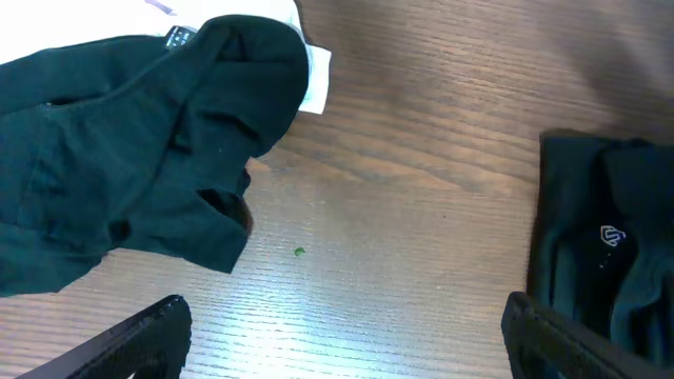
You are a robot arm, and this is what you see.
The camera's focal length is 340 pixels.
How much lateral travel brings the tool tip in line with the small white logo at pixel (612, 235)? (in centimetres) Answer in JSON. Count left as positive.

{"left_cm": -21.5}

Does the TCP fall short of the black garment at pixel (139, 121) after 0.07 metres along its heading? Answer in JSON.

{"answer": true}

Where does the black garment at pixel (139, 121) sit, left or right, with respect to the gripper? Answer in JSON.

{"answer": "left"}

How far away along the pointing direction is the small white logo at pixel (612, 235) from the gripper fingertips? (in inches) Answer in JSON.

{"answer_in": 6.0}

